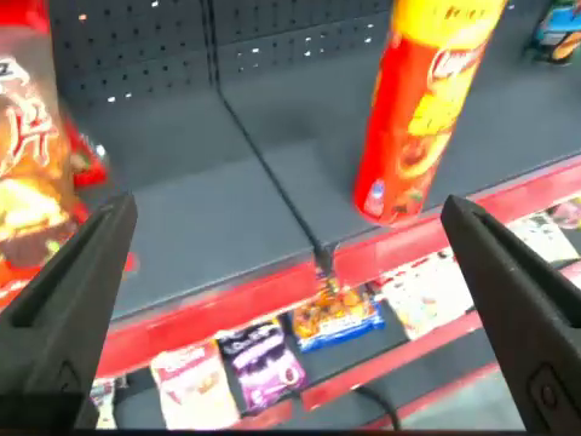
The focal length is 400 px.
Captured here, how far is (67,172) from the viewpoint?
31.5 cm

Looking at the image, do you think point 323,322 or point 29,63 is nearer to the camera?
point 29,63

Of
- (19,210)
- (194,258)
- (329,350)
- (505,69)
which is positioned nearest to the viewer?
(19,210)

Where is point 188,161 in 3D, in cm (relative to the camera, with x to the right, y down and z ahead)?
(-10.9, -6.0, 42.0)

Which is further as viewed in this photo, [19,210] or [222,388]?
[222,388]

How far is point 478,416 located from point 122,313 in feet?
4.099

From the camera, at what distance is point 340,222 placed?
37.1 cm

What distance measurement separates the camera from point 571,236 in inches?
36.42

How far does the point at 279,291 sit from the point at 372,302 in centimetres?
45.7

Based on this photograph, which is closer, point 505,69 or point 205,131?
point 205,131

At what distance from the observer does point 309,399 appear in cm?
66.9

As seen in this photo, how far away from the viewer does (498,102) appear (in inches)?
19.42

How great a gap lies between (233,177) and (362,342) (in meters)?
0.445

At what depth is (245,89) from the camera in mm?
507

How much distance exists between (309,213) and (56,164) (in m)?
0.220

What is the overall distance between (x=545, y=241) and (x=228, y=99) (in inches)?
29.82

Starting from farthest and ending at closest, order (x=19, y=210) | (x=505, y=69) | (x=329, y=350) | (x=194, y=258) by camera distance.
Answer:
(x=329, y=350)
(x=505, y=69)
(x=194, y=258)
(x=19, y=210)

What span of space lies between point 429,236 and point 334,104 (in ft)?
0.673

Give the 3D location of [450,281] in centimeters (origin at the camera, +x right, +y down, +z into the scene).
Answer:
(31.1, 12.5, 79.5)

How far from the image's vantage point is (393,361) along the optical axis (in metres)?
0.722

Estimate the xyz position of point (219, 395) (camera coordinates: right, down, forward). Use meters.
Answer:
(-0.114, 0.286, 0.628)

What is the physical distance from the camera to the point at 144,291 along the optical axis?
1.024ft

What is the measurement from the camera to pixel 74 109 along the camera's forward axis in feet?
1.492
